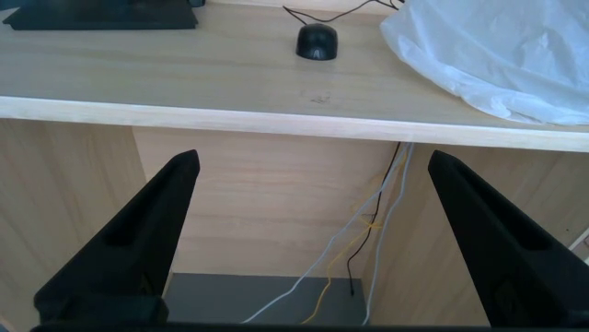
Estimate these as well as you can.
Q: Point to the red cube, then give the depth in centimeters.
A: I'd need a view that shows the red cube, and this one doesn't.
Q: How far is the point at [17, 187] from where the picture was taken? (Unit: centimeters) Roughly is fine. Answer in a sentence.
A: Judging by eye, the point at [17, 187] is 44 cm from the camera.
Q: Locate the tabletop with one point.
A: [184, 83]
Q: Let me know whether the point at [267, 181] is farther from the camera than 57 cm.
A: Yep.
